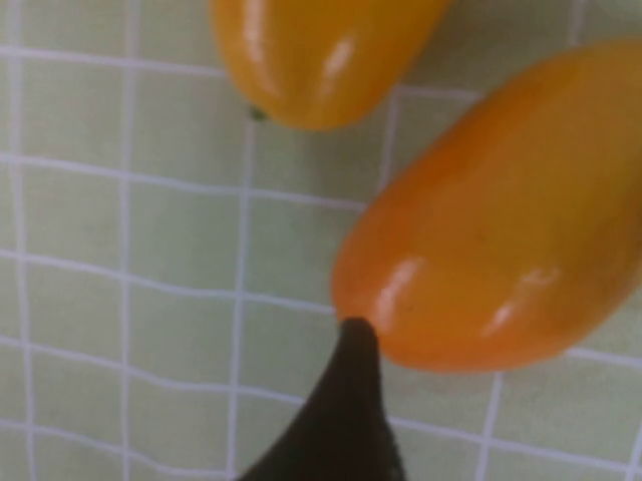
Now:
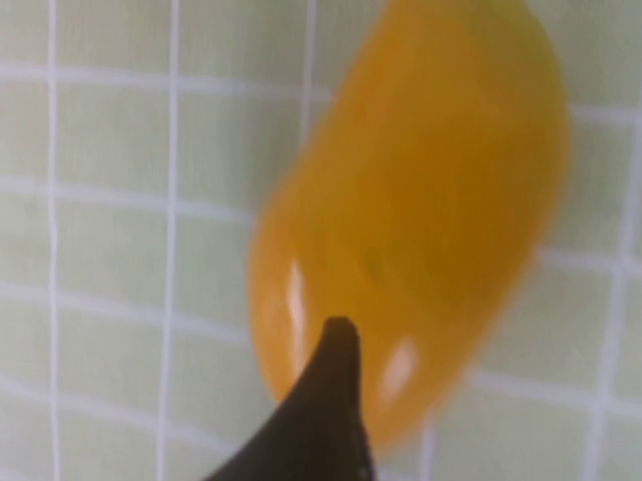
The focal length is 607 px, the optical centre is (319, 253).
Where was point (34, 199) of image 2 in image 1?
out of view
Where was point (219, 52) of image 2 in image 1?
out of view
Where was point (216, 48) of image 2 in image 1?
out of view
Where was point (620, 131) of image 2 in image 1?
out of view
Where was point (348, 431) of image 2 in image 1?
on the gripper
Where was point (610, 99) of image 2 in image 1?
out of view
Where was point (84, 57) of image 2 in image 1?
out of view
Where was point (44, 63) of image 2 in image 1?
out of view
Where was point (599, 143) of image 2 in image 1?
out of view
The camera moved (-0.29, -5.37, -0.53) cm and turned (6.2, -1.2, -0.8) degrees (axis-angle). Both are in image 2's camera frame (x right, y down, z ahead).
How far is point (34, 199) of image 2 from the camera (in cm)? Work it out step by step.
In image 1: out of view, so can't triangulate
Estimated depth ≈ 28.6 cm
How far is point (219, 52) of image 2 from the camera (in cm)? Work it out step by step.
In image 1: out of view, so can't triangulate
Estimated depth ≈ 24.8 cm
